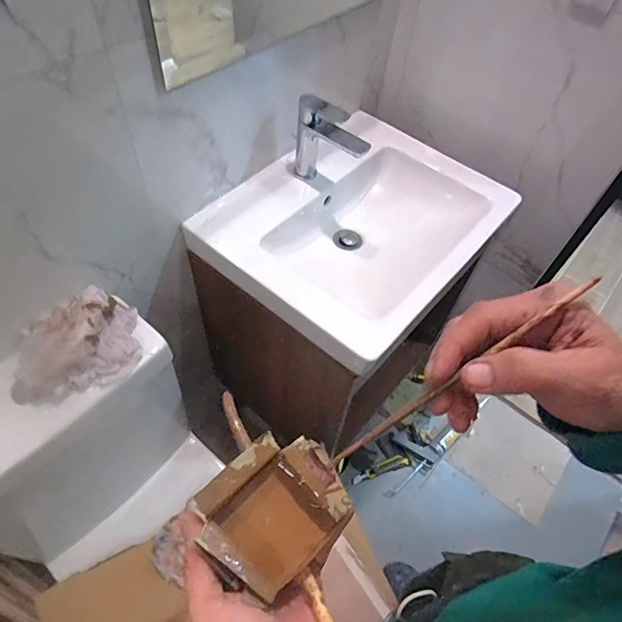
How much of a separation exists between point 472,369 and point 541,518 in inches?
57.61

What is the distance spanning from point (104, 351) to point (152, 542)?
363mm

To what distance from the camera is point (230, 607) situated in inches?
10.20

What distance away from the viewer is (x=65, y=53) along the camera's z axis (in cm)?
53.2

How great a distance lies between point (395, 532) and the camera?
1.426 metres

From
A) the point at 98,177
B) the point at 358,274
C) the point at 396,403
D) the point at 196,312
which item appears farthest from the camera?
the point at 396,403

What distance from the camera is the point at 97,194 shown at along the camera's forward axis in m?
0.696

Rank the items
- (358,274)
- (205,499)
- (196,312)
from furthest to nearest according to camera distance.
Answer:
1. (196,312)
2. (358,274)
3. (205,499)

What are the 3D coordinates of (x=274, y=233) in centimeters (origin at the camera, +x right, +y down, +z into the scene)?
(-6.9, -14.8, 88.0)

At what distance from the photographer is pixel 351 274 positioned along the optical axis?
0.939 metres

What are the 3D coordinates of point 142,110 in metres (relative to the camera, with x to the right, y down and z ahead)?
(-0.240, -0.287, 0.661)

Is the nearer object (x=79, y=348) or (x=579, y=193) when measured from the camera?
(x=79, y=348)

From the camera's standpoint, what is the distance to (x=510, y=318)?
0.795 ft

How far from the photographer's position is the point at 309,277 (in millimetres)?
874

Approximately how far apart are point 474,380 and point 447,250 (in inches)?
29.94

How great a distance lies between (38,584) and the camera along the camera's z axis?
878 millimetres

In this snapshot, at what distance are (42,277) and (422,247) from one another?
700 mm

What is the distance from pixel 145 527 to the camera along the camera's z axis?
3.401ft

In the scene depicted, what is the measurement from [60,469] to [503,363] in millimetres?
1029

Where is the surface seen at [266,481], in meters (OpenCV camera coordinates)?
(-0.032, 0.121, 0.326)

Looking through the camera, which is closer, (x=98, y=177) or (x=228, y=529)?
(x=228, y=529)

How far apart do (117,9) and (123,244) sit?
0.360 m

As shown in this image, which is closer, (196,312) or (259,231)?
(259,231)
